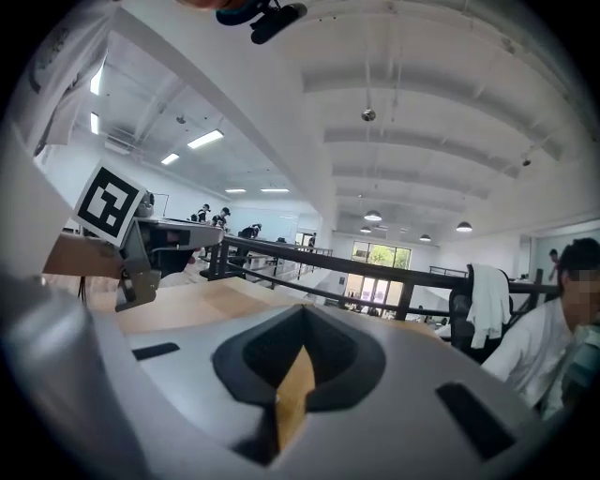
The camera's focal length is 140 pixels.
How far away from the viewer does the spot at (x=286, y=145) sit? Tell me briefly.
Maybe 1.88 meters.
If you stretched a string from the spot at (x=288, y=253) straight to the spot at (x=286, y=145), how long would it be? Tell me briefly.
Just about 1.72 meters.
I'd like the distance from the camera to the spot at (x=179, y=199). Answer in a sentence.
It's roughly 4.19 meters from the lens.
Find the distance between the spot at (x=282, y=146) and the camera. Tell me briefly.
Around 1.80 meters.
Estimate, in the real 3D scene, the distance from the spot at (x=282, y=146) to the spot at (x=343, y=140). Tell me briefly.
1.83 meters
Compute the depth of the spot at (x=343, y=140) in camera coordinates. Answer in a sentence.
It's 2.83 meters away.
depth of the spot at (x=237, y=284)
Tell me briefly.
About 0.79 meters.
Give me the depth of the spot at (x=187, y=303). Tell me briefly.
Maybe 0.44 meters.
